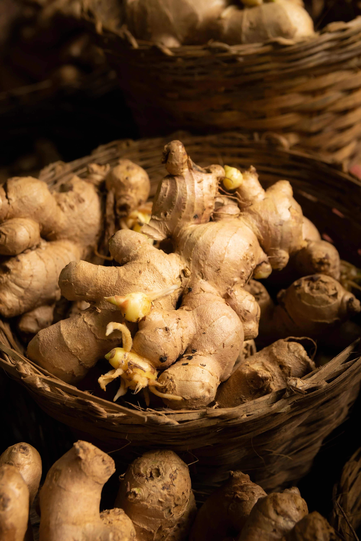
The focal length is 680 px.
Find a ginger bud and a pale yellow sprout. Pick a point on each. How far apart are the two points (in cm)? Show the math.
Ginger bud: pixel (138, 302), depth ≈ 38.7 cm
Pale yellow sprout: pixel (129, 368), depth ≈ 38.2 cm
Gap across the image ≈ 3.7 cm
Depth gap = 38.7 - 38.2 = 0.5 cm
Total distance = √(gap across the image² + depth gap²) = √(3.7² + 0.5²) = 3.7 cm
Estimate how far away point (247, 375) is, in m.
0.404
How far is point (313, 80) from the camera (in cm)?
53.3
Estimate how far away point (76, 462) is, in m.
0.345
